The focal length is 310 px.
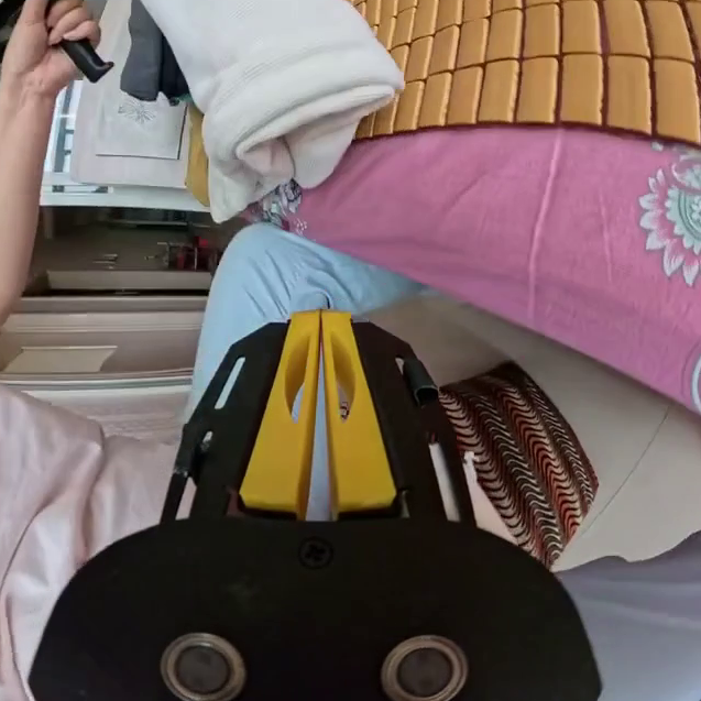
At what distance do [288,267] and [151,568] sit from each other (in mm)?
394

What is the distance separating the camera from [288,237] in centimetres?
39.1

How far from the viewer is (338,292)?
43.7 centimetres

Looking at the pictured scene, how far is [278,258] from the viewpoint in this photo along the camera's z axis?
401 millimetres

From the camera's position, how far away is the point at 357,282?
1.449ft

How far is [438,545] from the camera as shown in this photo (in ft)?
0.168

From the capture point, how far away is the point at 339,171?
0.786ft

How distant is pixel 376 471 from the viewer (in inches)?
2.71

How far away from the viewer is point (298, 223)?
13.45 inches

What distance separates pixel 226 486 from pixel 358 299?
1.388 ft

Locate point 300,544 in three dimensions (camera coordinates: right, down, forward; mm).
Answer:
(-8, 35, 50)

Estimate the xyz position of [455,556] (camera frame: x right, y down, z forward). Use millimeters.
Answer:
(20, 38, 49)

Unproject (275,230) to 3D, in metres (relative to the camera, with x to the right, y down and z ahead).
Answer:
(-0.103, -0.166, 0.397)

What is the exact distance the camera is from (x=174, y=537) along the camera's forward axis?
0.046 metres

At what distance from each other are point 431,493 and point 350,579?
27 millimetres
